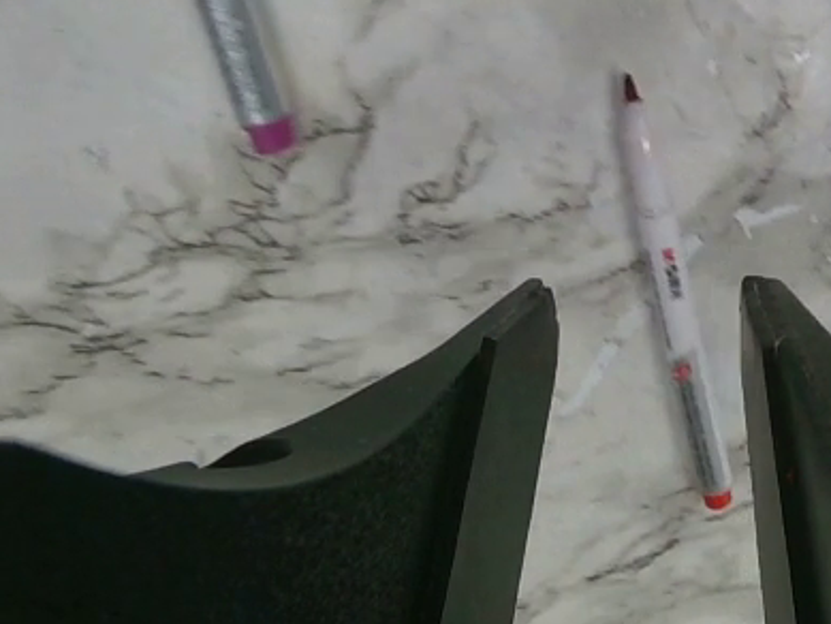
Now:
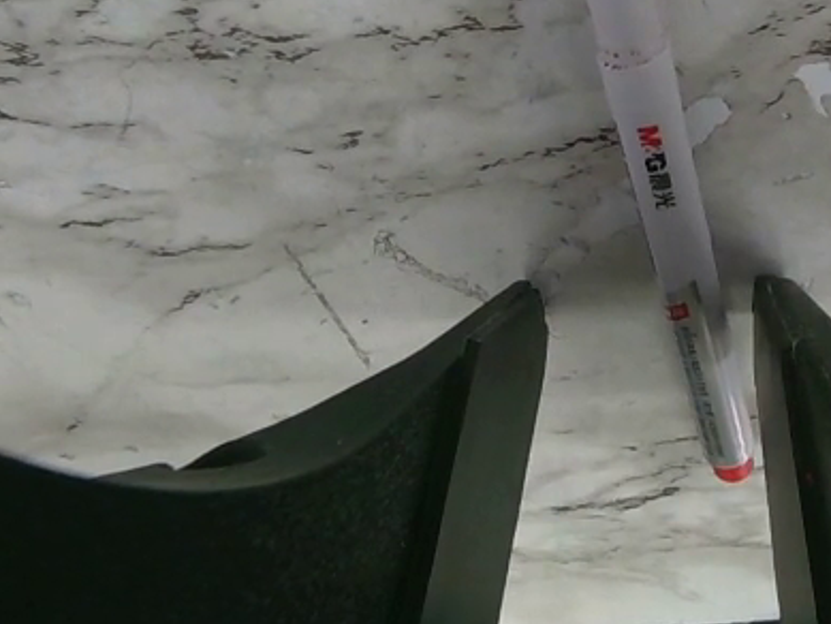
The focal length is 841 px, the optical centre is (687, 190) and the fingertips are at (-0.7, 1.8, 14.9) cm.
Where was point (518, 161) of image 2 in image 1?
[582, 288]
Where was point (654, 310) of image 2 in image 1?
[662, 384]
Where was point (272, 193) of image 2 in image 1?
[427, 330]
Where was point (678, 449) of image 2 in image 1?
[677, 501]
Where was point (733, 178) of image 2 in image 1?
[706, 283]
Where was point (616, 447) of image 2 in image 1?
[634, 508]
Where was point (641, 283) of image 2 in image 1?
[652, 364]
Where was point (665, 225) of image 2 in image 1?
[677, 310]
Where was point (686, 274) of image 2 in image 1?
[689, 343]
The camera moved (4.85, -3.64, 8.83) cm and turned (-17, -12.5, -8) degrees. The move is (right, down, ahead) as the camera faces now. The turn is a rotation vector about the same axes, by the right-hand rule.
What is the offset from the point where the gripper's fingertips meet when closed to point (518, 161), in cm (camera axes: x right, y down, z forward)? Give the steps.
Match in image 1: (582, 288)
Lens distortion: small
Without the rotation = (582, 288) rotated by (17, 12.5, 8) degrees = (772, 33)
Parallax in x = 772 - 518 = 254 px
Pixels from centre = 772 - 687 = 85 px
Depth = (focal length * move right - pixels from centre * move ahead) / parallax = (841 * 4.85 - 85 * 8.83) / 254 = (4078.85 - 750.55) / 254 = 3328.3 / 254 = 13.1 cm
Right of the camera = (x - centre x) * depth / focal length = (518 - 687) * 13.1 / 841 = -2.6 cm
Down from the camera = (y - centre y) * depth / focal length = (161 - 190) * 13.1 / 841 = -0.5 cm
Offset = (right, down, depth) - fingertips = (-2.6, -0.5, 13.1) - (-0.7, 1.8, 14.9) = (-1.9, -2.3, -1.8) cm
Between the fingers? no
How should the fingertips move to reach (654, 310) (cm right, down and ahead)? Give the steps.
Match in image 1: (662, 384)
Lens distortion: small
Without the rotation = (662, 384) rotated by (17, 12.5, 8) degrees = (837, 139)
Parallax in x = 837 - 654 = 183 px
Pixels from centre = 837 - 687 = 150 px
Depth = (focal length * move right - pixels from centre * move ahead) / parallax = (841 * 4.85 - 150 * 8.83) / 183 = (4078.85 - 1324.5) / 183 = 2754.35 / 183 = 15.1 cm
Right of the camera = (x - centre x) * depth / focal length = (654 - 687) * 15.1 / 841 = -0.6 cm
Down from the camera = (y - centre y) * depth / focal length = (310 - 190) * 15.1 / 841 = 2.2 cm
Offset = (right, down, depth) - fingertips = (-0.6, 2.2, 15.1) - (-0.7, 1.8, 14.9) = (0.1, 0.4, 0.2) cm
Between the fingers? yes
